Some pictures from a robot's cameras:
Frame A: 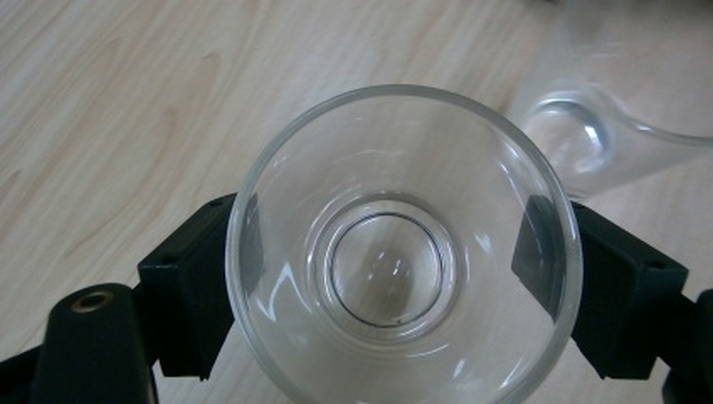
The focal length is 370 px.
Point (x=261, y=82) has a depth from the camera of 214 mm.
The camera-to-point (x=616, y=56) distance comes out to 202 mm.
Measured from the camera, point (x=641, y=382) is 163 mm away.
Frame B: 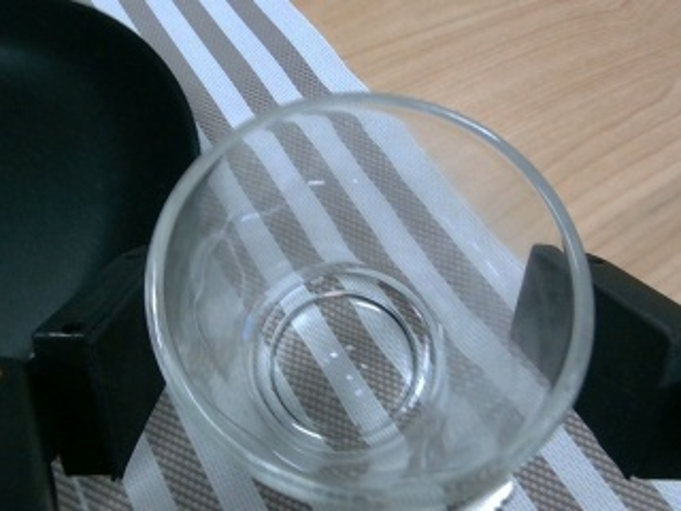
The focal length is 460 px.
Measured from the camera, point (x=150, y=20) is 218 mm away.
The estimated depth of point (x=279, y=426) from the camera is 133 mm.
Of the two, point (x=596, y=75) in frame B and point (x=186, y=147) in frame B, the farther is point (x=596, y=75) in frame B.
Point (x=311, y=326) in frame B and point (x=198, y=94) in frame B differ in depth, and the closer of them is point (x=311, y=326) in frame B.
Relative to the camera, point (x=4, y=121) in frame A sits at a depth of 219 mm.
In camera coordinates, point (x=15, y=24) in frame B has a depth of 184 mm.
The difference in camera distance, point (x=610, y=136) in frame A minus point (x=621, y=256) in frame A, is 122 mm.
